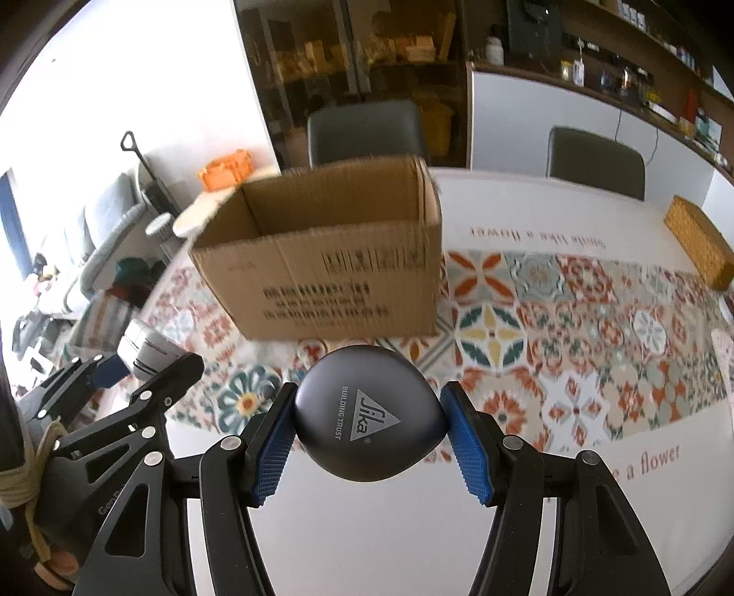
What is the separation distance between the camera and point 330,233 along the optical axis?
8.03 inches

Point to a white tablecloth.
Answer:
[413,527]

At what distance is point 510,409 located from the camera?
0.250 m

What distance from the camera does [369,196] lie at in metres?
0.323

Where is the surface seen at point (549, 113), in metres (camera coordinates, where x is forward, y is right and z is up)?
(0.681, 0.655, 0.742)

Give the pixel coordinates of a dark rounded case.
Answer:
(369, 412)

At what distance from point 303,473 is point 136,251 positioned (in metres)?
2.057

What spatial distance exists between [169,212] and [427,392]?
2.059 m

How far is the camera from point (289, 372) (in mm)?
310

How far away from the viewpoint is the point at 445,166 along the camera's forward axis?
3.732 feet

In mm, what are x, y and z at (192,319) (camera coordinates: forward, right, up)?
(386, -285, -6)

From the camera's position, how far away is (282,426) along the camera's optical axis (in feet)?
0.291

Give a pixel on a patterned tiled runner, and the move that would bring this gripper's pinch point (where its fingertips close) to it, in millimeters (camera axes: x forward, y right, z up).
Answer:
[550, 312], offset (183, 230, 41)

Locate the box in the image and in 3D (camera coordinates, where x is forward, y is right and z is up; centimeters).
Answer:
(322, 271), at (23.3, -4.1, 3.7)

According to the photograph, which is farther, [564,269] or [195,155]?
[195,155]

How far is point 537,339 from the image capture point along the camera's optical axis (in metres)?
0.293

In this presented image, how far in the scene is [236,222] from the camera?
308 millimetres

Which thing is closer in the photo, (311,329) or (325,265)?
(325,265)

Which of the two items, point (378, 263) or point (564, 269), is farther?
point (564, 269)

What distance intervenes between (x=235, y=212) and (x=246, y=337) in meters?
0.158

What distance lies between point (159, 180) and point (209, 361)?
1811mm
